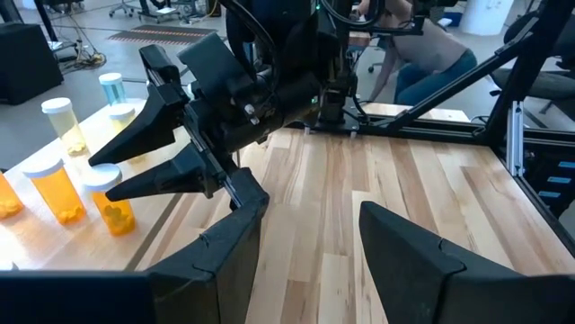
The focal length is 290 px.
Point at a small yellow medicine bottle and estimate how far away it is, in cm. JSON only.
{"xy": [57, 107], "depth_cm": 30.7}
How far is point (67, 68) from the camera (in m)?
3.312
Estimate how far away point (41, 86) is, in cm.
274.3
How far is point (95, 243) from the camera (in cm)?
23.9
